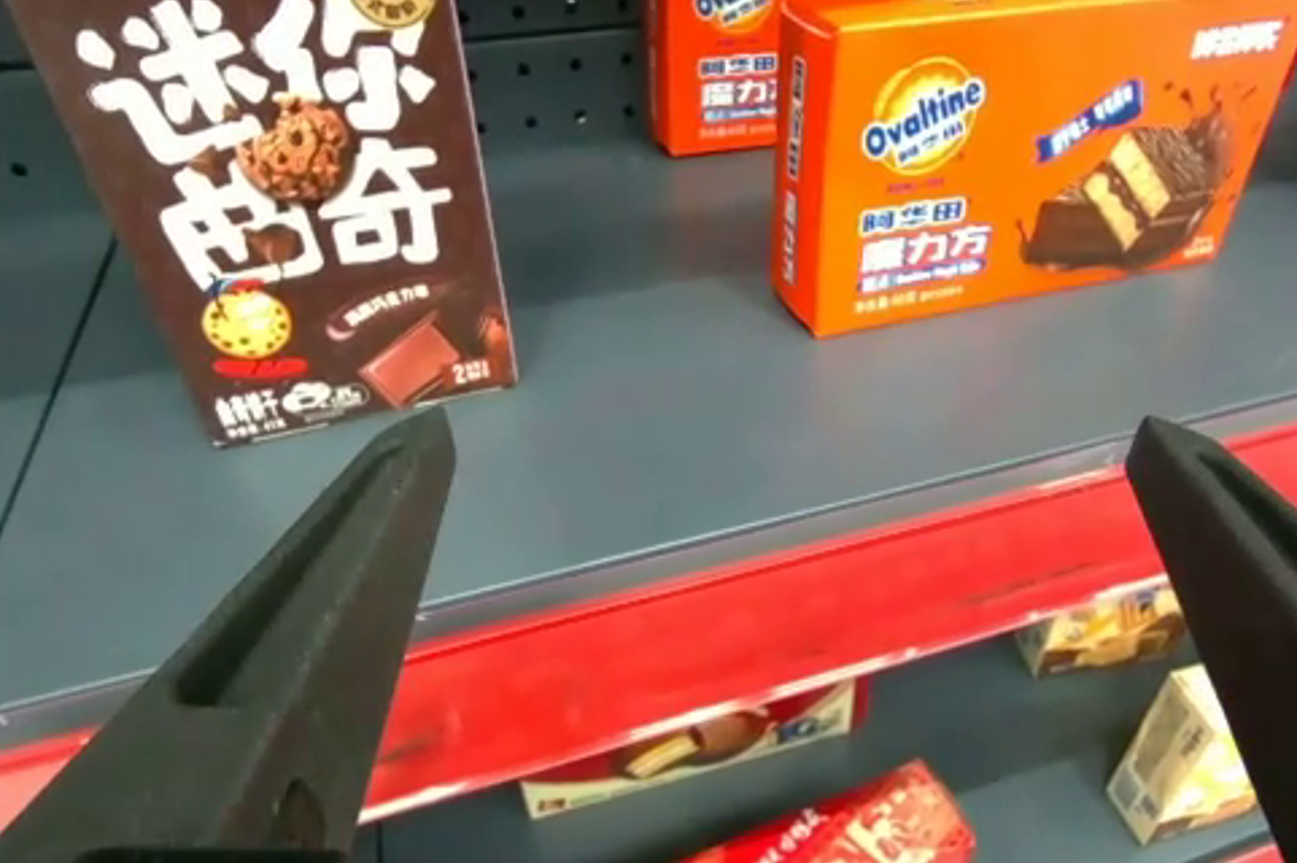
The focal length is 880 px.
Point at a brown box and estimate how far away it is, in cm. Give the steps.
Position in the image: (281, 173)
Opposite edges: (112, 215), (479, 153)
Apparent size = √((479 - 112)² + (215 - 153)²) = 372 px
True size ≈ 9.2 cm
Depth = focal length · true size / apparent size = 880 · 9.2 / 372 = 21.8 cm
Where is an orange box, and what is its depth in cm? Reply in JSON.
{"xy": [1036, 146], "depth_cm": 29.7}
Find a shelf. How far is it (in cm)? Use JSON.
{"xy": [686, 443], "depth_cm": 26.7}
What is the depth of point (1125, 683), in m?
0.720
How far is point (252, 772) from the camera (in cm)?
6.8
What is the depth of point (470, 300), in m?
0.268
